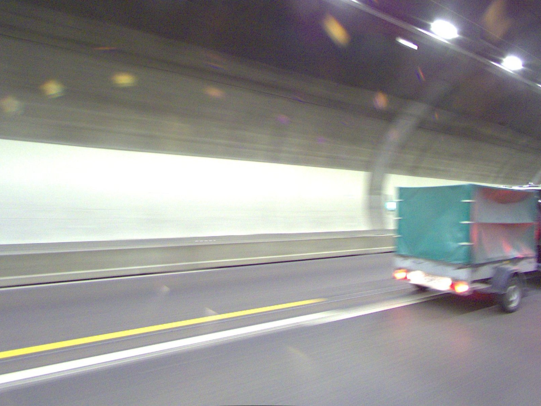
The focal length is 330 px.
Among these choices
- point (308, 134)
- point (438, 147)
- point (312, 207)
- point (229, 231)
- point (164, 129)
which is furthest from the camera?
point (438, 147)

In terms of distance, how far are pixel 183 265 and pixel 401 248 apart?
465 cm

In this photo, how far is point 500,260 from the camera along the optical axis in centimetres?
505

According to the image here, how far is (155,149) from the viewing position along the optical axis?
1166 cm

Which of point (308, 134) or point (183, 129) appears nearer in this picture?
point (183, 129)

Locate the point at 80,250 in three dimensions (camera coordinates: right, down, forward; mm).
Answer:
(-5811, 1389, 9964)

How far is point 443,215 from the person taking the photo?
432cm

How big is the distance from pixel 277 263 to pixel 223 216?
5.57 m

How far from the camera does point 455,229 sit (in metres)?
4.48

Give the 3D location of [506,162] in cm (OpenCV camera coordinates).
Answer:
(1719, -279, 2488)

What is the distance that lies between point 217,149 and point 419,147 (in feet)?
39.0

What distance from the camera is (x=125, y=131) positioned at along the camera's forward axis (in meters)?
10.9

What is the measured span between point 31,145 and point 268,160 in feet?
27.5

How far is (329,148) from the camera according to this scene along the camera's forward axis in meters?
15.7

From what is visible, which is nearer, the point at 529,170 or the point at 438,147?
the point at 438,147

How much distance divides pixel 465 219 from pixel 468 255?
0.48 metres

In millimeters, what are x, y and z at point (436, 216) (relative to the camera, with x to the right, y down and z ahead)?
(2078, 163, 4251)

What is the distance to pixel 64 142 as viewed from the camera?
1017cm

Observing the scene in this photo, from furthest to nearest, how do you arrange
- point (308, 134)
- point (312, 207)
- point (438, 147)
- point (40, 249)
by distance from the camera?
1. point (438, 147)
2. point (312, 207)
3. point (308, 134)
4. point (40, 249)

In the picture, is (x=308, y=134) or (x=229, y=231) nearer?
(x=229, y=231)

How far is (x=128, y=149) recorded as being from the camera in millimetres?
11253

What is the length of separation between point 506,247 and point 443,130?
15256 mm

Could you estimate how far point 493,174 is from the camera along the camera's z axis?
24.9m
